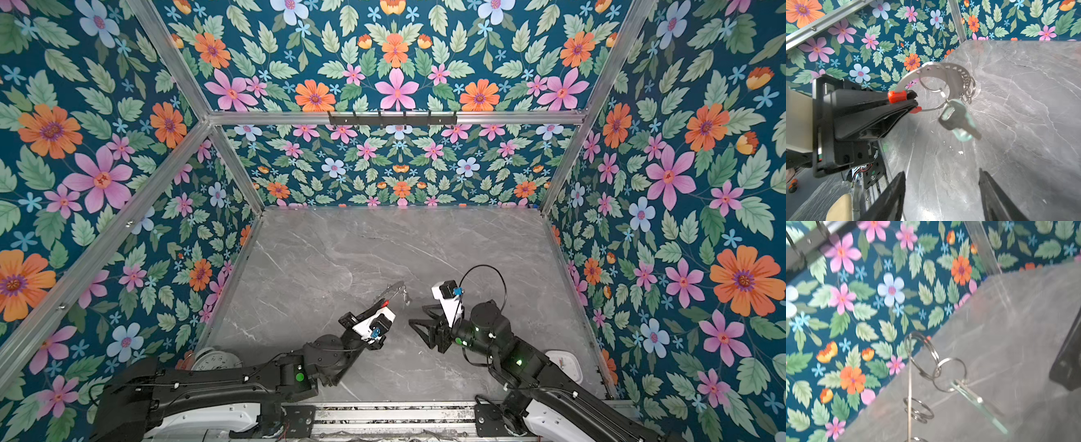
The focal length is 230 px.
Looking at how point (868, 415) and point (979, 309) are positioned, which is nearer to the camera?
point (868, 415)

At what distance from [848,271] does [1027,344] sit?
47.4cm

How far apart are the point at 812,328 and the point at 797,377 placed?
0.409 feet

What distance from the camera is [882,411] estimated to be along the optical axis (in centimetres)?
56.6

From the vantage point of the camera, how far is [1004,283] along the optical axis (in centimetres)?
73.1

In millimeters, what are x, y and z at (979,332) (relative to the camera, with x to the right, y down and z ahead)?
(111, 5, 605)

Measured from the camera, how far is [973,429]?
38.3cm

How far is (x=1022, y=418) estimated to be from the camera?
1.164 feet

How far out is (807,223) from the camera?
563 mm

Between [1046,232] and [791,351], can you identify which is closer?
[791,351]

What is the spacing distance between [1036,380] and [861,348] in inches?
17.91

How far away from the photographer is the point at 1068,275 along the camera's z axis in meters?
0.583

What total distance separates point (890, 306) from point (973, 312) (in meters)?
0.247

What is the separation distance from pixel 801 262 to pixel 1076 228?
68.6 cm

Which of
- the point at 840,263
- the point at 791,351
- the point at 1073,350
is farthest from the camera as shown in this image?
the point at 840,263

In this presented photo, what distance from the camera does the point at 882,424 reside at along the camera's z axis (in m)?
0.522

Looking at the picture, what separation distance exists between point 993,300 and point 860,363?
16.47 inches

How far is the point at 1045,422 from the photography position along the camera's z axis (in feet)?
1.092

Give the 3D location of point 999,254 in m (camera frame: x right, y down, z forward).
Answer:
(0.216, -0.239, 0.839)

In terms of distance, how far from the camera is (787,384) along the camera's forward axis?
0.548 m

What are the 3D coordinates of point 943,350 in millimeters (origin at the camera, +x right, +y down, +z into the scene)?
(21, 51, 635)

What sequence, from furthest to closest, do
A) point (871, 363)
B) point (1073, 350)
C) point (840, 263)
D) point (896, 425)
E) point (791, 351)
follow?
point (871, 363) → point (840, 263) → point (791, 351) → point (896, 425) → point (1073, 350)

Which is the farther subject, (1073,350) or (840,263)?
(840,263)
